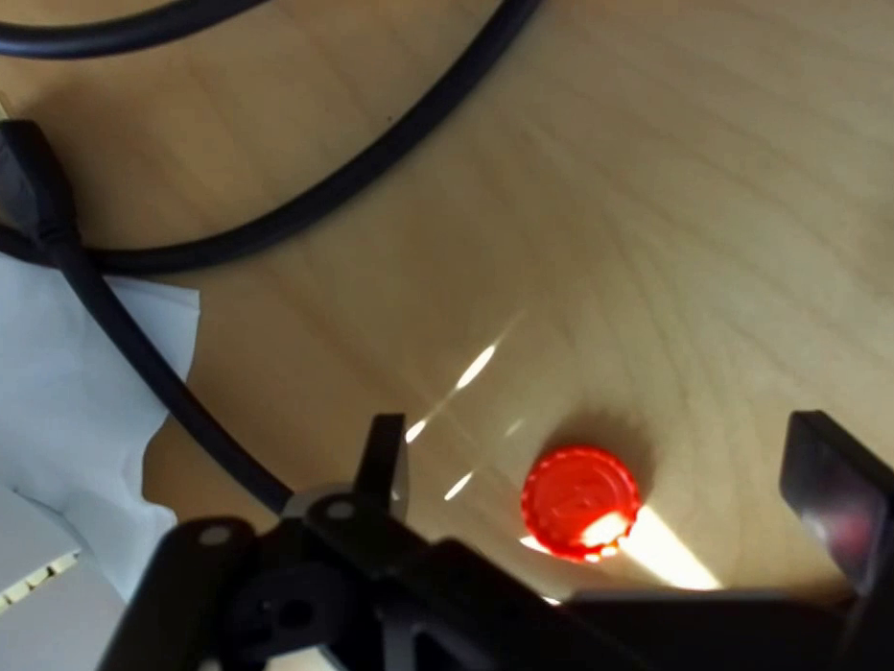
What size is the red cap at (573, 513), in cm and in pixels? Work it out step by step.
True span ≈ 3.2 cm
Edge pixels: (556, 555), (602, 449)
Apparent span = √((602 - 556)² + (555 - 449)²) = 116 px
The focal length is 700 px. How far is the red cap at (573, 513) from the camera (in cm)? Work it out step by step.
Depth = focal length × true span / apparent span = 700 × 3.2 / 116 = 19.3 cm
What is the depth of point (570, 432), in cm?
18.8
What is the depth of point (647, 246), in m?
0.178
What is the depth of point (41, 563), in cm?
15.9
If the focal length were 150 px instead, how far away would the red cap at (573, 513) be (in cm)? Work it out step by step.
Depth = focal length × true span / apparent span = 150 × 3.2 / 116 = 4.1 cm
